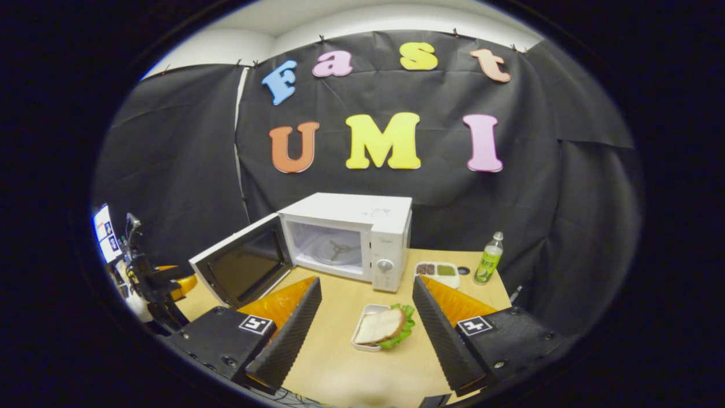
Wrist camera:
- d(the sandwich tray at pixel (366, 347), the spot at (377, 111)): 100.3 centimetres.
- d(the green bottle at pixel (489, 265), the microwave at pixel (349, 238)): 49.8 centimetres.
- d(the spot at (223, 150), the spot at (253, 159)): 25.6 centimetres.
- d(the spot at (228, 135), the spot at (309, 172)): 63.4 centimetres.
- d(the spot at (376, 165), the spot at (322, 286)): 64.1 centimetres.
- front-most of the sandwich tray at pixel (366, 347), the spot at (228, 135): The sandwich tray at pixel (366, 347).
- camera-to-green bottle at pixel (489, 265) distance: 43.6 centimetres.
